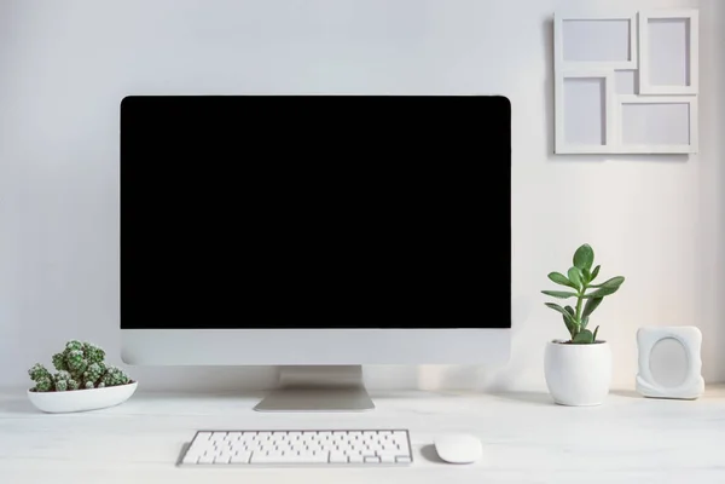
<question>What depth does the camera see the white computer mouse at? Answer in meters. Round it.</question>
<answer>1.3 metres</answer>
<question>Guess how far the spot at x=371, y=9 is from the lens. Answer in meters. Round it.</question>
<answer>1.8 metres</answer>
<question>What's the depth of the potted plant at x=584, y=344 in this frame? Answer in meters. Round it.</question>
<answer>1.6 metres</answer>
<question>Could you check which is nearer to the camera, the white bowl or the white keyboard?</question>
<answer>The white keyboard</answer>
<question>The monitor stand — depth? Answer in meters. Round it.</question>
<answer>1.7 metres</answer>
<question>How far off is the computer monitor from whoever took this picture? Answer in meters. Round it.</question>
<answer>1.6 metres</answer>
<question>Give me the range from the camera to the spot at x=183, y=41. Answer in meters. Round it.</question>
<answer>1.8 metres</answer>
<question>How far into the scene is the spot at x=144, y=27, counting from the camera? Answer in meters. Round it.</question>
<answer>1.8 metres</answer>
